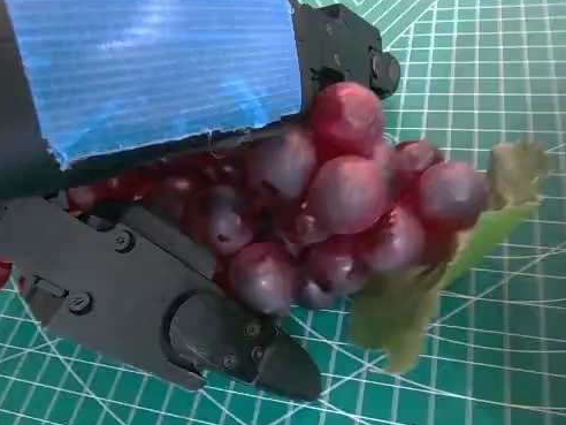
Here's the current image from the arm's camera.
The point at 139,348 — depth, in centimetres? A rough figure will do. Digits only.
9

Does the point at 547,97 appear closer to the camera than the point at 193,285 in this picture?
no

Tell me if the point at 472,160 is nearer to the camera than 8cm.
no

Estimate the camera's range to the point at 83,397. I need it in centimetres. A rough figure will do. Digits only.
14

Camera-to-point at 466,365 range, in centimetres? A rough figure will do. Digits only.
12

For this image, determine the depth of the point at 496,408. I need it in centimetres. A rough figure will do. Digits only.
11

